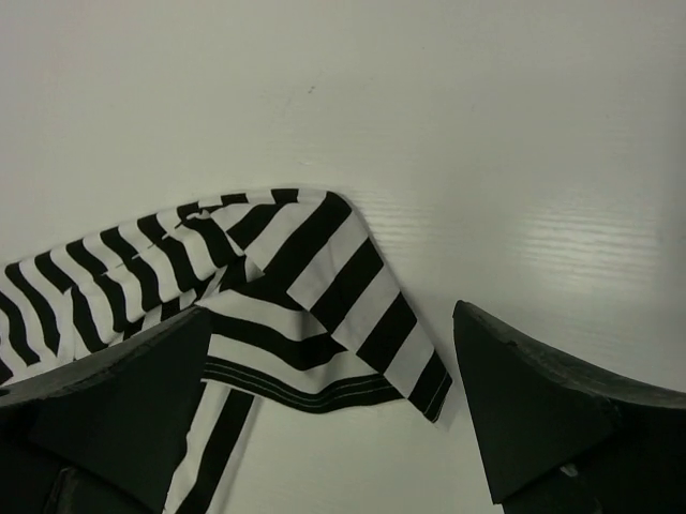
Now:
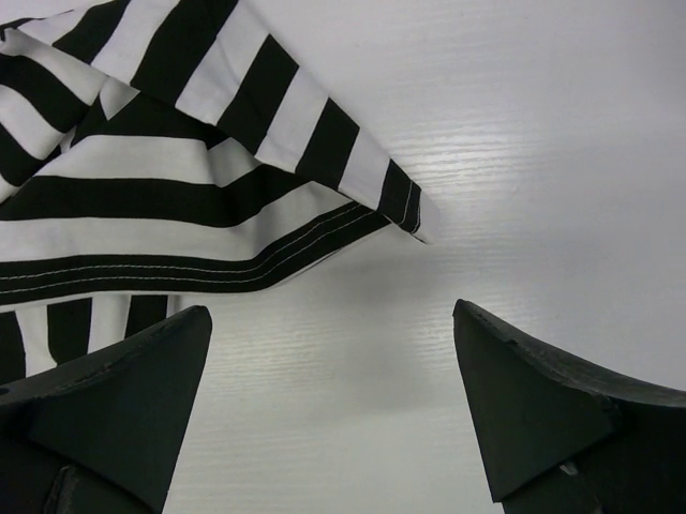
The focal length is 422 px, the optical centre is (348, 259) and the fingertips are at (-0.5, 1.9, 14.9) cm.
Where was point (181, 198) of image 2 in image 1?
[277, 341]
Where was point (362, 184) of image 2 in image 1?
[404, 371]
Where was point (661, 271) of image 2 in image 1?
out of view
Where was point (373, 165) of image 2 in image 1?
[418, 356]
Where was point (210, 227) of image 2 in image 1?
[291, 366]
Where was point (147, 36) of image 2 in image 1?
[281, 241]
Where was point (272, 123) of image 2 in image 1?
[351, 309]
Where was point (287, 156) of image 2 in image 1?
[354, 338]
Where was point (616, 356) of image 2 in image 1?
out of view
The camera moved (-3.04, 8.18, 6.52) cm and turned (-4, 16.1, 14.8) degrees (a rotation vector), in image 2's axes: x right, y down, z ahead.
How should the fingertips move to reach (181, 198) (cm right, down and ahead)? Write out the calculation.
Same point in image 1: (277, 341)
Lens distortion: small
Without the rotation = (277, 341) rotated by (4, -16.1, -14.8) degrees = (171, 349)
Disparity in y = 349 - 198 = 151 px
Pixels from centre = 349 - 259 = 90 px
Depth = (focal length * move down - pixels from centre * move ahead) / disparity = (422 * 8.18 - 90 * 6.52) / 151 = (3451.96 - 586.8) / 151 = 2865.16 / 151 = 19.0 cm
Right of the camera = (x - centre x) * depth / focal length = (181 - 348) * 19.0 / 422 = -7.5 cm
Down from the camera = (y - centre y) * depth / focal length = (198 - 259) * 19.0 / 422 = -2.7 cm
Offset = (right, down, depth) - fingertips = (-7.5, -2.7, 19.0) - (-0.5, 1.9, 14.9) = (-7.0, -4.6, 4.1) cm
If I closed now, would that point be between the fingertips? no
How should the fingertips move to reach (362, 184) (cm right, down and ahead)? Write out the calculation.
Same point in image 1: (404, 371)
Lens distortion: small
Without the rotation = (404, 371) rotated by (4, -16.1, -14.8) degrees = (309, 337)
Disparity in y = 337 - 184 = 153 px
Pixels from centre = 337 - 259 = 78 px
Depth = (focal length * move down - pixels from centre * move ahead) / disparity = (422 * 8.18 - 78 * 6.52) / 153 = (3451.96 - 508.56) / 153 = 2943.4 / 153 = 19.2 cm
Right of the camera = (x - centre x) * depth / focal length = (362 - 348) * 19.2 / 422 = 0.6 cm
Down from the camera = (y - centre y) * depth / focal length = (184 - 259) * 19.2 / 422 = -3.4 cm
Offset = (right, down, depth) - fingertips = (0.6, -3.4, 19.2) - (-0.5, 1.9, 14.9) = (1.1, -5.3, 4.3) cm
If I closed now, would that point be between the fingertips? no
